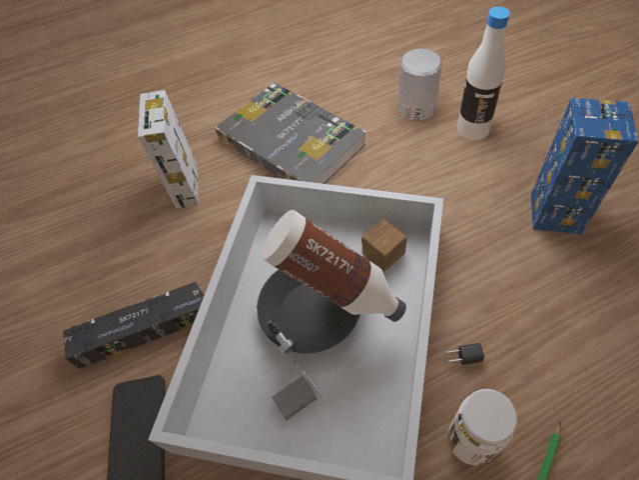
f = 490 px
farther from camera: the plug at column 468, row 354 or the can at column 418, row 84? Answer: The can
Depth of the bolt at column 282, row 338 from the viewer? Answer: 663mm
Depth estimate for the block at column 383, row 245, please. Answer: 721mm
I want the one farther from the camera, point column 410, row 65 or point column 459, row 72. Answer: Point column 459, row 72
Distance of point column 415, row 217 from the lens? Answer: 763mm
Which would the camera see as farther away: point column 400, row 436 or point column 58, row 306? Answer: Point column 58, row 306
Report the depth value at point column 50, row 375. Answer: 714mm
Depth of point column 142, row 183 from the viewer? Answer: 900mm
